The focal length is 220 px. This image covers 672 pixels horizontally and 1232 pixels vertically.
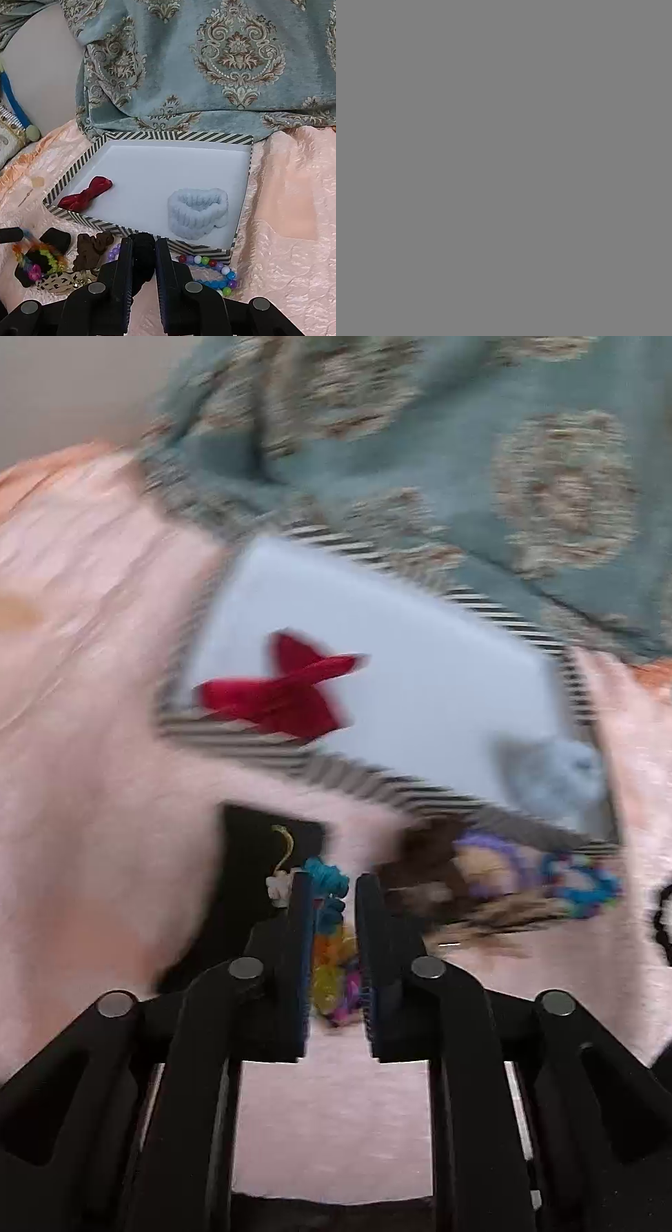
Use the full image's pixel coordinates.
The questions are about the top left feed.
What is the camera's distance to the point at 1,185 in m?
0.52

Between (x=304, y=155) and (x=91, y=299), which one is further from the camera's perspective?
(x=304, y=155)

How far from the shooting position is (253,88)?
1.419 ft

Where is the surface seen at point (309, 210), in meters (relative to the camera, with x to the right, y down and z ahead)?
(0.201, 0.053, 0.257)

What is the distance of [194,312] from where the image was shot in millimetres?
66

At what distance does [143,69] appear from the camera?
49.8 cm

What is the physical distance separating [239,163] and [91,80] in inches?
17.24

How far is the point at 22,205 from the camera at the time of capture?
428 millimetres

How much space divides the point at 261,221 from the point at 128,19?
564 mm

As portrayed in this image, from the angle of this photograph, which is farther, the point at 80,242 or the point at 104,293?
the point at 80,242

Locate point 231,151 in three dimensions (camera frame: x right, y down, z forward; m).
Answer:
(0.117, -0.033, 0.391)

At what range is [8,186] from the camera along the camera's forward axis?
0.50 m

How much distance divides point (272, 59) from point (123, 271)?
48.1 centimetres

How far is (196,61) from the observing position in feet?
1.50

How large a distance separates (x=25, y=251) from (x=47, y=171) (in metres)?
0.34

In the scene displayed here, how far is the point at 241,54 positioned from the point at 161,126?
0.839 feet

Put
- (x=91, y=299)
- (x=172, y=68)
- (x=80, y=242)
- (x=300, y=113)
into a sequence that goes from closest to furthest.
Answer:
(x=91, y=299) → (x=80, y=242) → (x=300, y=113) → (x=172, y=68)

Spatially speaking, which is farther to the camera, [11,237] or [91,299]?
[11,237]

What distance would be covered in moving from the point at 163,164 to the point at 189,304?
343mm

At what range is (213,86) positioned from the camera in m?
0.46

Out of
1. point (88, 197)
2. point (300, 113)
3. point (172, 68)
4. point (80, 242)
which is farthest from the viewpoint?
point (172, 68)

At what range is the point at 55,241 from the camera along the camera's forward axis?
28.0 centimetres

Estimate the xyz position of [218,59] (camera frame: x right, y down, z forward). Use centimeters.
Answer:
(11.8, -24.2, 43.7)
